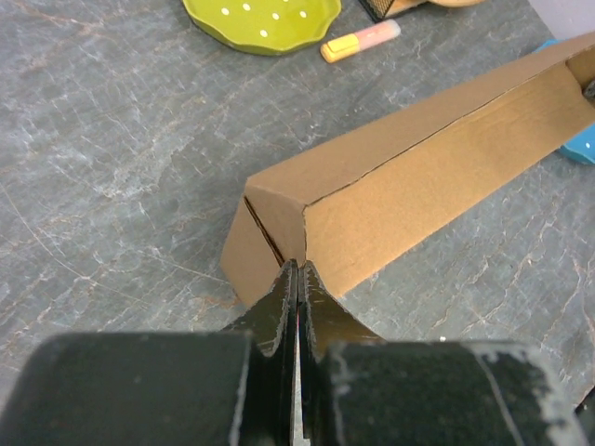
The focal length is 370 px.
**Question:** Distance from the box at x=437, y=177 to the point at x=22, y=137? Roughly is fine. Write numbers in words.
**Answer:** thirteen inches

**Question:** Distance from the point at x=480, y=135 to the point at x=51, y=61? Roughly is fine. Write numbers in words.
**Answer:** fifteen inches

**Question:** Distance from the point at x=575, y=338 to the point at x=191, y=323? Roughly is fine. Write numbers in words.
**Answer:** seventeen inches

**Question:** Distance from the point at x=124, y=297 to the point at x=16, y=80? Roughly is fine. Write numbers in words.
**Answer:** nine inches

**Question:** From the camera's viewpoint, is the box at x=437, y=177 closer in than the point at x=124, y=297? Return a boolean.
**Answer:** true

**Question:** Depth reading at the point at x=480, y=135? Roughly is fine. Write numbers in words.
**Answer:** nine inches

